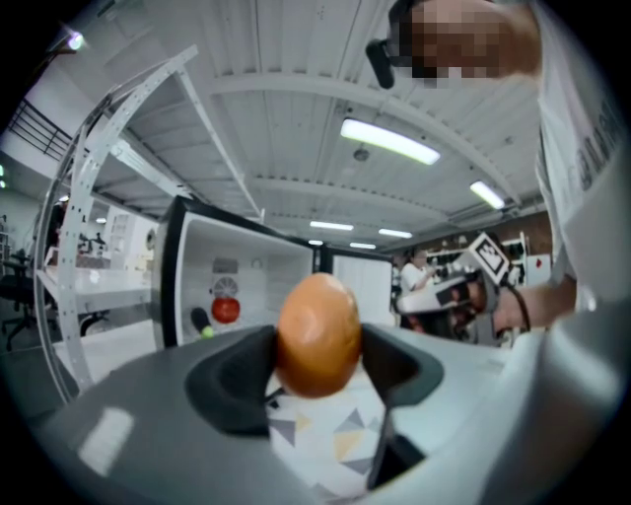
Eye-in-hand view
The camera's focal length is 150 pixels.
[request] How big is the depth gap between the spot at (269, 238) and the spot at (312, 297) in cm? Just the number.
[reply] 25.2
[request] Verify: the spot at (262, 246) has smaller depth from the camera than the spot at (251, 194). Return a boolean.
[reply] true
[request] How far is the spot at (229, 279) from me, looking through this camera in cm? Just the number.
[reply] 43.5
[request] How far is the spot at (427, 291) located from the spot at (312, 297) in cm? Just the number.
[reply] 17.2
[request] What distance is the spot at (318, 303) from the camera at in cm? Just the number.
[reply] 8.3
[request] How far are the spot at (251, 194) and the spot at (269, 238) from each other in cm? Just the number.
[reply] 316.9
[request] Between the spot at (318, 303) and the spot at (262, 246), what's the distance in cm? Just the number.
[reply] 37.8
